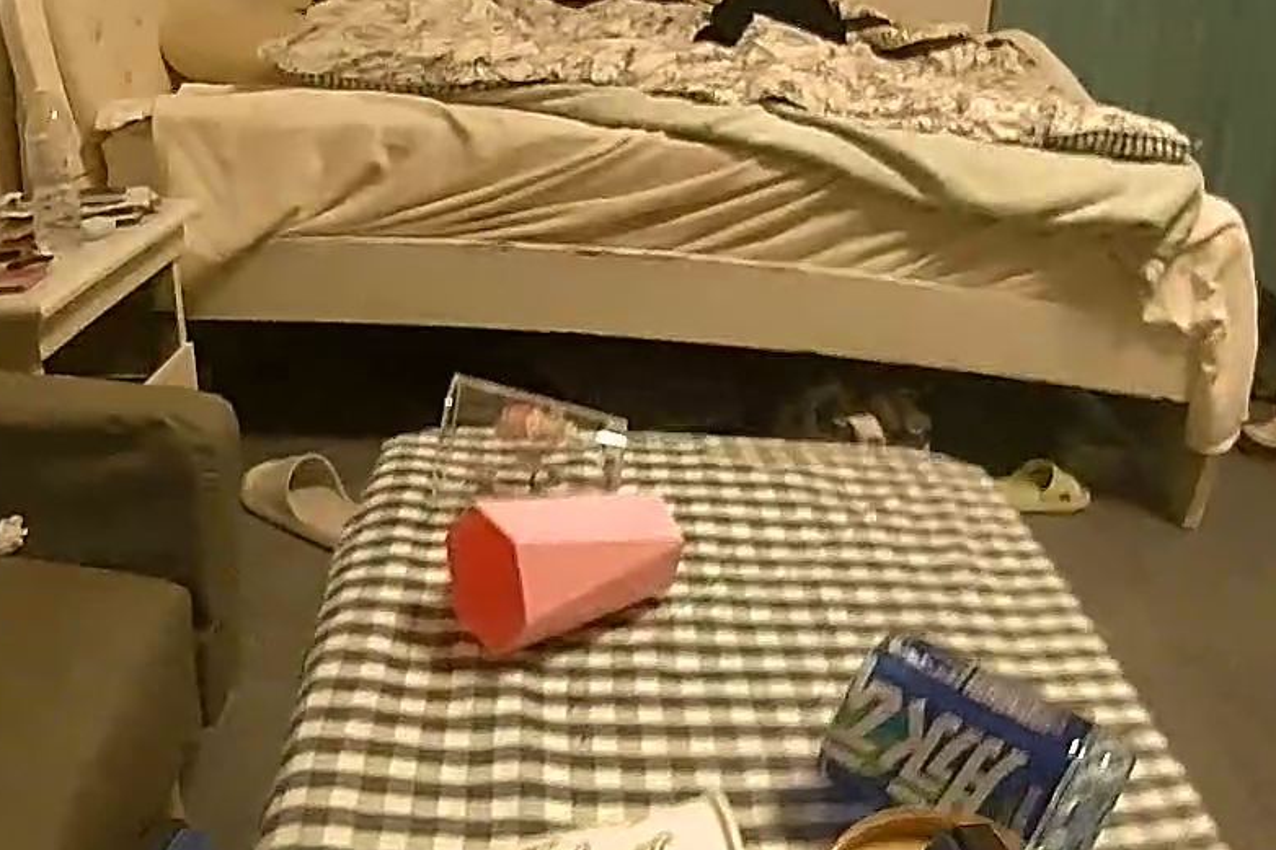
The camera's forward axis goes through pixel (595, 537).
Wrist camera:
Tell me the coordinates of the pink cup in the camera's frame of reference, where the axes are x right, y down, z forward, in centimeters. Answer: (-0.2, 0.3, 43.2)
